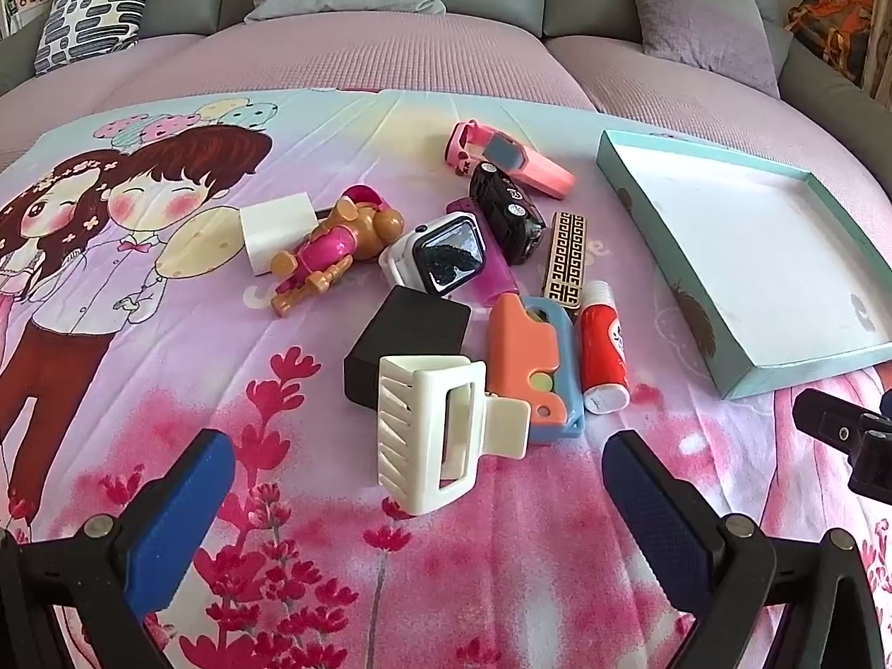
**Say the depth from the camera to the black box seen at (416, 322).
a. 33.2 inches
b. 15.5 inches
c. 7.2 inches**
c.

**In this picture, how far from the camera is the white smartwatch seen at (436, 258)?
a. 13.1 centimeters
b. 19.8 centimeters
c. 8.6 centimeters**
b.

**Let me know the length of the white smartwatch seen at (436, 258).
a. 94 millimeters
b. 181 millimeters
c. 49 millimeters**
c.

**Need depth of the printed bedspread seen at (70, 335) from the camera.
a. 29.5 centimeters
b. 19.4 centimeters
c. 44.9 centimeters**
b.

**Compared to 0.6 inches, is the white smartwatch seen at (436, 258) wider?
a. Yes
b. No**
a.

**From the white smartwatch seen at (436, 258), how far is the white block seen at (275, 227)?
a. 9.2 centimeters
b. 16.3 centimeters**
a.

